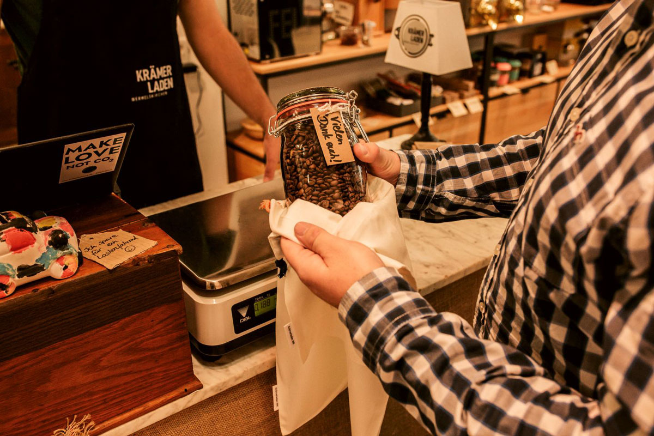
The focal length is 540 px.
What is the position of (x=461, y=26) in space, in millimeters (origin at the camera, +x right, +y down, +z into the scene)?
(445, -633, 1785)

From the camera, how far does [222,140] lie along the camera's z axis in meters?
2.91

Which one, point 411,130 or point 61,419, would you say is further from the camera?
point 411,130

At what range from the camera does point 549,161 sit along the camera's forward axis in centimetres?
59

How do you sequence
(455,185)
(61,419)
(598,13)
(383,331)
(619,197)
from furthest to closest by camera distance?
1. (598,13)
2. (455,185)
3. (61,419)
4. (383,331)
5. (619,197)

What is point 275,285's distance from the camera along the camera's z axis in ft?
2.99

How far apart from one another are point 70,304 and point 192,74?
7.17 feet

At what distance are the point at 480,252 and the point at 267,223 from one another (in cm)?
49

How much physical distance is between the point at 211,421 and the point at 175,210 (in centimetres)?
43

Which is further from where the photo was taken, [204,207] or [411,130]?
[411,130]

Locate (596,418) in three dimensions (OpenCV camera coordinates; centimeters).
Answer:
(26, 19, 51)

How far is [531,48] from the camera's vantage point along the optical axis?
4.02 meters

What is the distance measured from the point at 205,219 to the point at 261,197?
0.15 metres

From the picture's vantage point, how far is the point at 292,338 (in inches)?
33.3

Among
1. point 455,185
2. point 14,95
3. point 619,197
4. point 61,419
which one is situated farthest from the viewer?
point 14,95

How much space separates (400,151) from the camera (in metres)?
0.98

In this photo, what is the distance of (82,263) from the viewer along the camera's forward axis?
0.68 meters

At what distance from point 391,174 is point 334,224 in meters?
0.25

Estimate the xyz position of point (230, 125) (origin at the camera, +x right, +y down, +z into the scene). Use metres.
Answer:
(-0.55, -0.53, 3.09)

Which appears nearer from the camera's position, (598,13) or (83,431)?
(83,431)

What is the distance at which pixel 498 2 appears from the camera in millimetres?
3193

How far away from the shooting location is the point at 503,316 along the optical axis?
0.67 m

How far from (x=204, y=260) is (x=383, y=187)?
12.8 inches
